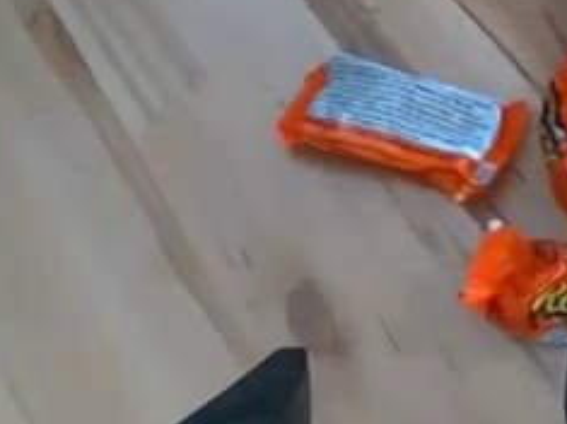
To carry something from the orange candy at pixel (370, 114) over to the orange-red candy at pixel (563, 292), which direction in the camera image does the arm travel, right or left?
right
To centre the orange candy at pixel (370, 114) in the shot, which way should the camera pan, left or right?
right
Nudging the orange-red candy at pixel (563, 292) so it sits nearer the image's vertical centre line means moving it which way, left or right?
left
